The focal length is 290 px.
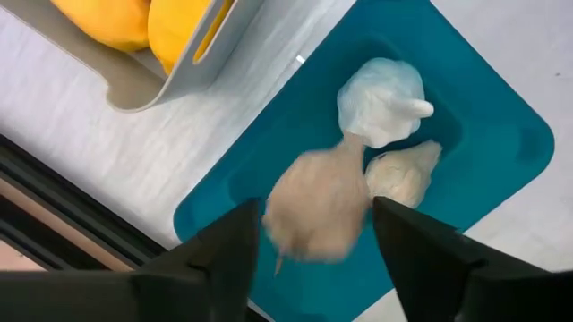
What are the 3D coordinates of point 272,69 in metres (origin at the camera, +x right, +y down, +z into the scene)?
(-0.012, -0.070, 0.214)

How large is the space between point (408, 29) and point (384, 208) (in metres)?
0.158

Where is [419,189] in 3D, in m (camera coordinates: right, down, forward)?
(0.081, 0.016, 0.180)

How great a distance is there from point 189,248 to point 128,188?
215 millimetres

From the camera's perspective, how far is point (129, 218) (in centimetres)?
25.5

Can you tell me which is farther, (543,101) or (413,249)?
(543,101)

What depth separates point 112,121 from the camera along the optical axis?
9.21 inches

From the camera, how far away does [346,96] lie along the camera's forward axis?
0.178 m

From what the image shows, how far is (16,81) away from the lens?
233 millimetres

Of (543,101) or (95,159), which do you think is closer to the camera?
(543,101)

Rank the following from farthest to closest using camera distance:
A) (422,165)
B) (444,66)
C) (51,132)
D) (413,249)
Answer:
1. (51,132)
2. (444,66)
3. (422,165)
4. (413,249)

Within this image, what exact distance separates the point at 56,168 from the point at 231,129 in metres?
0.160

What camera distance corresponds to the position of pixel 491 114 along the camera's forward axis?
0.207 meters

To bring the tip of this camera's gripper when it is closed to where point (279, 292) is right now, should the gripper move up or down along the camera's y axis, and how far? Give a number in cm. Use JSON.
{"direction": "down", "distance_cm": 9.1}

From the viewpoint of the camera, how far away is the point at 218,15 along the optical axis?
15.8 centimetres

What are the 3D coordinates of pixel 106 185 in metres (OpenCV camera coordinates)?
(-0.158, 0.019, 0.249)

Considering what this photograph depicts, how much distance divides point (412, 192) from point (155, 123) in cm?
19.7

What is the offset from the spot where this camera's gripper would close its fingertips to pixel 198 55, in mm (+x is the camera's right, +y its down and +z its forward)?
(-61, -80, 54)

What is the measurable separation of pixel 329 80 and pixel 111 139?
18.3 centimetres

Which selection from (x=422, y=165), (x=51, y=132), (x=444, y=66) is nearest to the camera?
(x=422, y=165)

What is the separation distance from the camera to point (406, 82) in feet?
0.541

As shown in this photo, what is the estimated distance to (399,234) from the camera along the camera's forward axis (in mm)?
85

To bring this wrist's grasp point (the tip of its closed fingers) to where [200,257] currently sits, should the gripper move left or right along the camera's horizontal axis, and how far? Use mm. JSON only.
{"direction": "left", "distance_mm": 29}

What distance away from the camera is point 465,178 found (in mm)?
220

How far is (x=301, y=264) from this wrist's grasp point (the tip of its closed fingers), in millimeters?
153

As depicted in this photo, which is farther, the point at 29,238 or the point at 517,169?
the point at 29,238

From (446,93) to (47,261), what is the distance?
35.4 centimetres
